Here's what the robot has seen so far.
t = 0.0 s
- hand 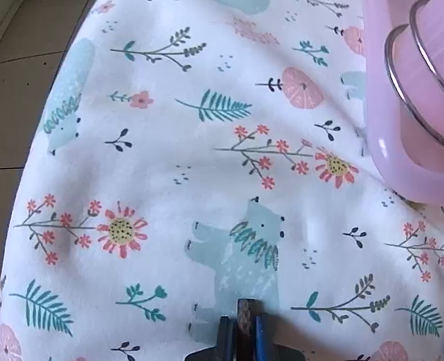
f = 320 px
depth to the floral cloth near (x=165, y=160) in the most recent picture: 12.9 centimeters
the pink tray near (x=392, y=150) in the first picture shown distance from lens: 11.2 centimeters
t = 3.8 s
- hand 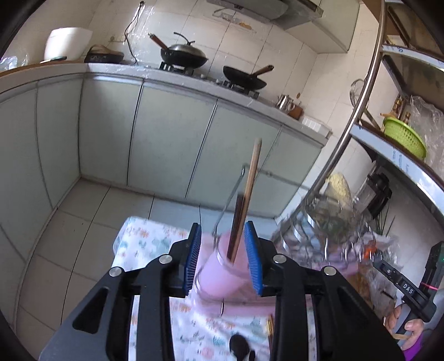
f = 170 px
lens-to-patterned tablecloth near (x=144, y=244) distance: 29.4 centimeters
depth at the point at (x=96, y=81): 58.8 centimeters
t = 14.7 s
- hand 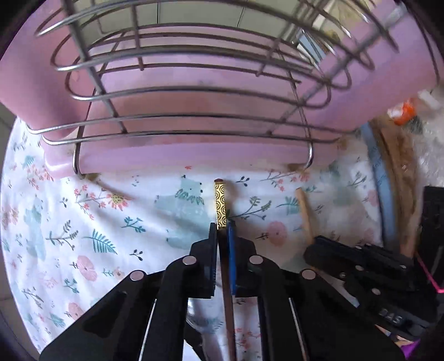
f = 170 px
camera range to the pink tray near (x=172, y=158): 9.3 centimeters
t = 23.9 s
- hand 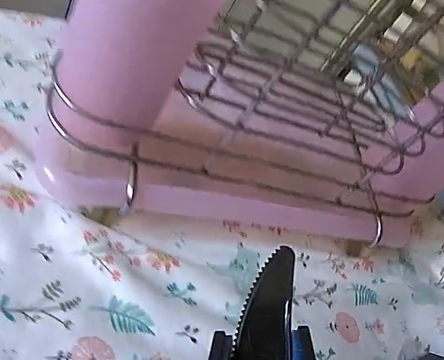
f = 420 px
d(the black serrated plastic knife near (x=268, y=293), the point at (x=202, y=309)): 9.8 centimeters
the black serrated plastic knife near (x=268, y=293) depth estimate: 12.6 centimeters
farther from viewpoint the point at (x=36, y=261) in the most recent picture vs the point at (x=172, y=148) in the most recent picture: the point at (x=172, y=148) in the most recent picture
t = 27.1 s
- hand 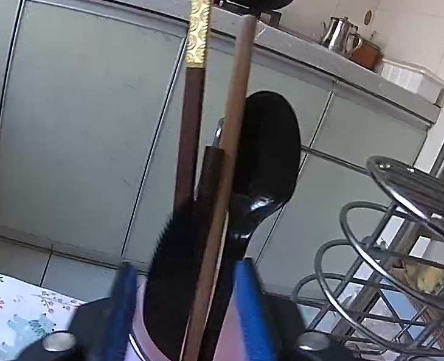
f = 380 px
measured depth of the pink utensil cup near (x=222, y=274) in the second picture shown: 17.4 centimeters
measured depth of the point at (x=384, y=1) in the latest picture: 132.0 centimeters
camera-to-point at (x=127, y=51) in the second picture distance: 89.1 centimeters
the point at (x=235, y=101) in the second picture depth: 79.0 centimeters
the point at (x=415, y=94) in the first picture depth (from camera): 10.1 centimeters
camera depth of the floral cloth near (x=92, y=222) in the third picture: 9.4 centimeters
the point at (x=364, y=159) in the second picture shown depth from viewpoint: 69.6 centimeters
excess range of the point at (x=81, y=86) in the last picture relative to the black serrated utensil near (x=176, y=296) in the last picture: 66.9 centimeters
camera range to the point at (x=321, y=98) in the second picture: 105.5 centimeters
